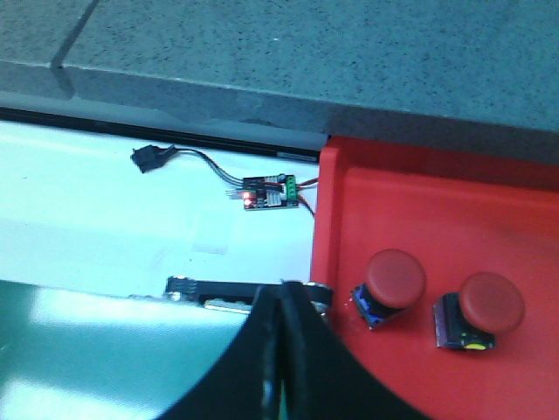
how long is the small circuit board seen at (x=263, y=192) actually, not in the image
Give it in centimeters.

roughly 5.1 cm

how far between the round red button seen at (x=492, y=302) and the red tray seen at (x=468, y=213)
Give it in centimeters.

roughly 13.1 cm

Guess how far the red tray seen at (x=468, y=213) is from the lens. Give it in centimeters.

roughly 37.8 cm

